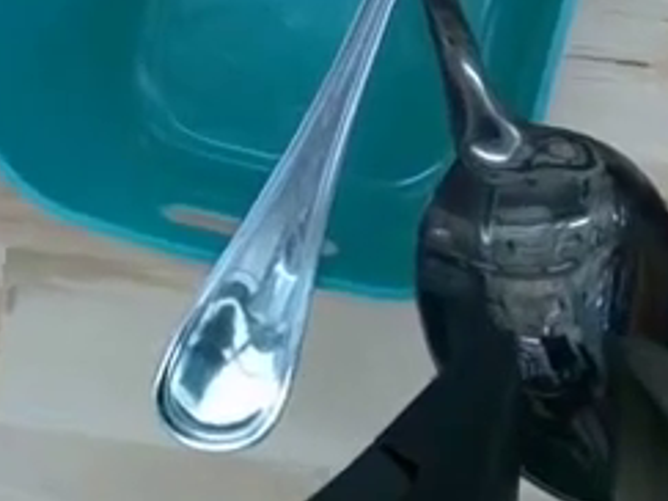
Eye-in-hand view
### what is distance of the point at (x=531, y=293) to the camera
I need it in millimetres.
125 millimetres

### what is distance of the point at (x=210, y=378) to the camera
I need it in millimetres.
152 millimetres

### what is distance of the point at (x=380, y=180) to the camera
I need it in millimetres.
214 millimetres

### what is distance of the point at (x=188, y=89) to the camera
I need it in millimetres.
216 millimetres

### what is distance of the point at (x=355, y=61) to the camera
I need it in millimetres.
165 millimetres

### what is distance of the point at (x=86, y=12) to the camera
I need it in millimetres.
193 millimetres

